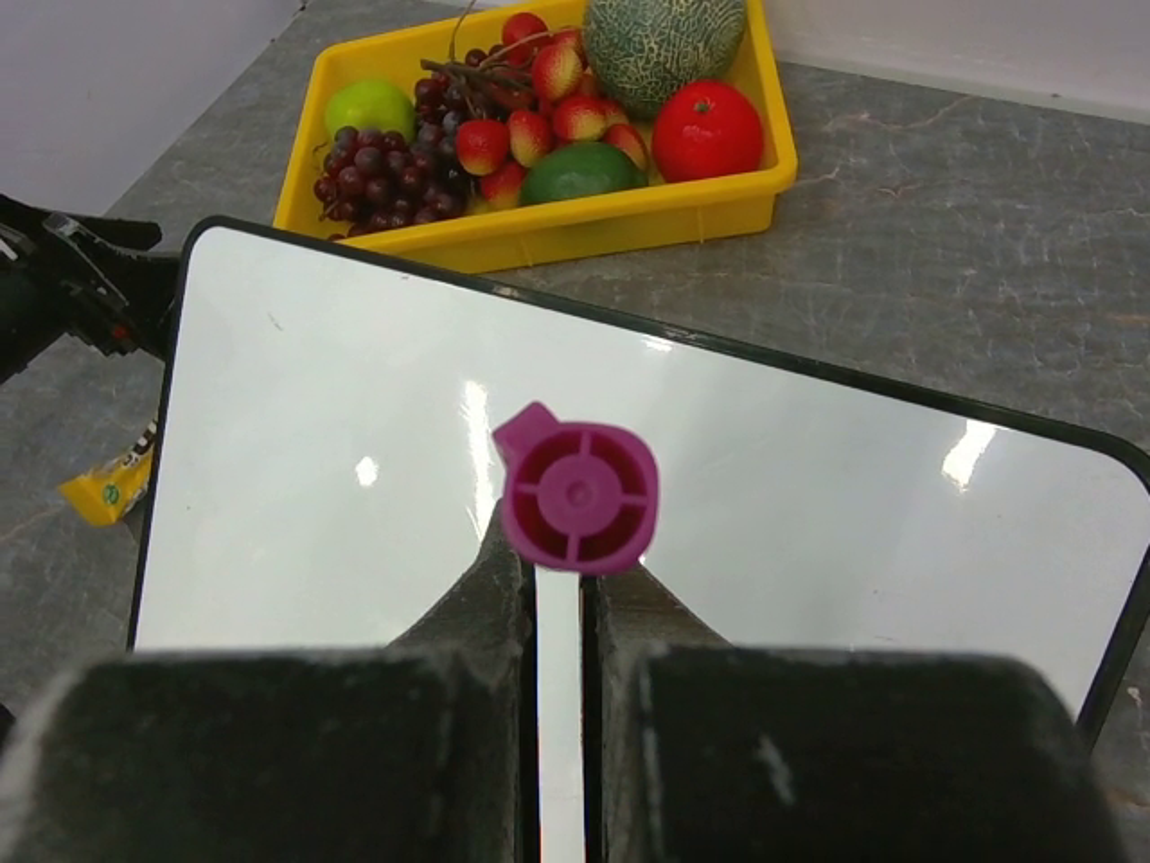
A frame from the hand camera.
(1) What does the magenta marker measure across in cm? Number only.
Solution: 1.7
